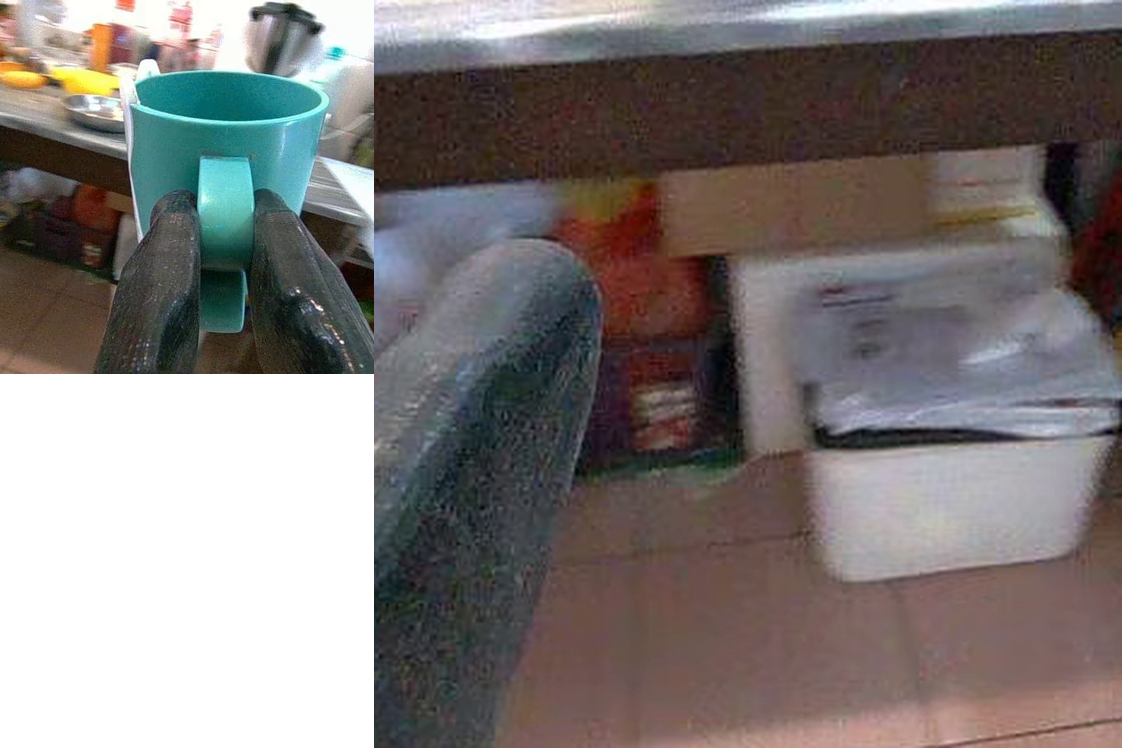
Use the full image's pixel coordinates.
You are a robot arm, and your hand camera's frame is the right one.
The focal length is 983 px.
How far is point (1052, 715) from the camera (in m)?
0.948
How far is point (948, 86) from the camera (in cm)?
53.0
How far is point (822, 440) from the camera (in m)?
0.939
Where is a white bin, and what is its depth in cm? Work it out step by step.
Pixel: (954, 449)
Edges: (812, 517), (1091, 503)
Apparent size = √((1091 - 812)² + (517 - 503)²) = 279 px
Actual size ≈ 29.9 cm
Distance from the camera = focal length · actual size / apparent size = 983 · 29.9 / 279 = 105.3 cm
